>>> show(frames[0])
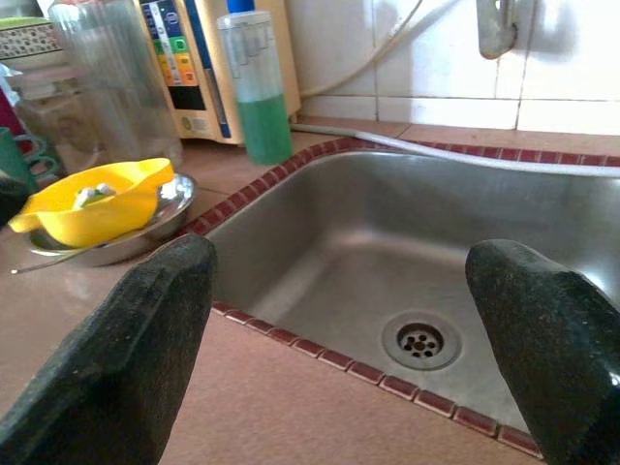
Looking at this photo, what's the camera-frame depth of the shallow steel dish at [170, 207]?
Roughly 38.1 centimeters.
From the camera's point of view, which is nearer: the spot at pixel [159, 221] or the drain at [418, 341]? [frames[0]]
That would be the spot at pixel [159, 221].
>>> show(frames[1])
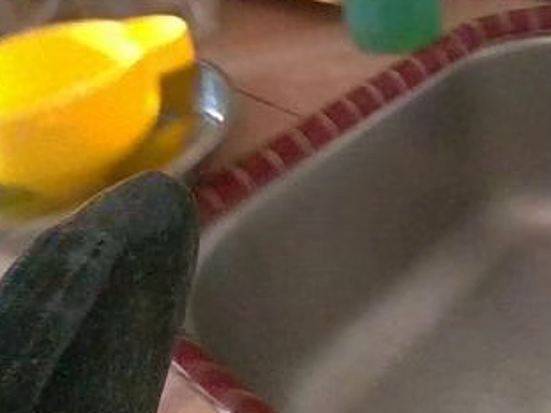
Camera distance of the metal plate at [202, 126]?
35.0 centimeters, roughly.
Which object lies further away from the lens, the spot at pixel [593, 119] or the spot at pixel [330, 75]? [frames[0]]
The farther one is the spot at pixel [330, 75].
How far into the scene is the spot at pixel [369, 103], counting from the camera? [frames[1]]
It's about 39.6 centimeters away.
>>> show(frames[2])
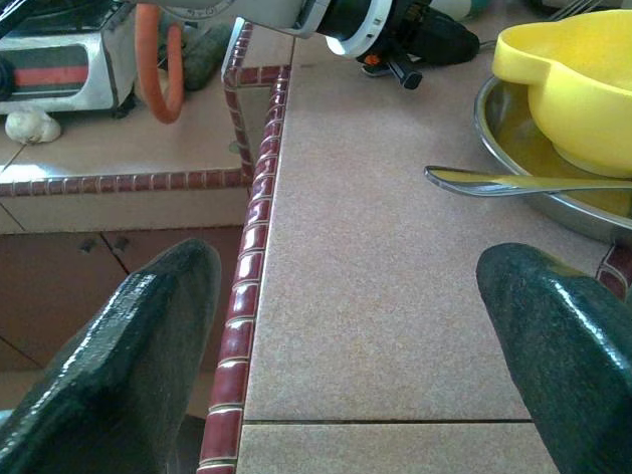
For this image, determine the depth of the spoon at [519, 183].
The camera is 17.3 centimeters from the spoon at [519, 183].
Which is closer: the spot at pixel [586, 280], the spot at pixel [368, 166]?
Should be the spot at pixel [586, 280].
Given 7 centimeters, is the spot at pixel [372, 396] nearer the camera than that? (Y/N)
N.
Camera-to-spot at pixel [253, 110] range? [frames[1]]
39.9 centimeters from the camera.
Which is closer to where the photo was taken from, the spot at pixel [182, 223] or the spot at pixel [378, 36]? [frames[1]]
The spot at pixel [182, 223], by the look of it.
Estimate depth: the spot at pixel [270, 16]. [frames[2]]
Maybe 26.5 centimeters.
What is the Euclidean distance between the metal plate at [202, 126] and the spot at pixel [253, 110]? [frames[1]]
Straight line: 5.6 centimeters.
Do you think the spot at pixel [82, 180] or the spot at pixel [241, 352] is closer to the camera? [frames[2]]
The spot at pixel [241, 352].
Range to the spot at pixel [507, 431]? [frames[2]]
The camera is 14.3 centimeters from the spot at pixel [507, 431].
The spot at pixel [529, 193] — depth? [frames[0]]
Approximately 42.2 centimeters.
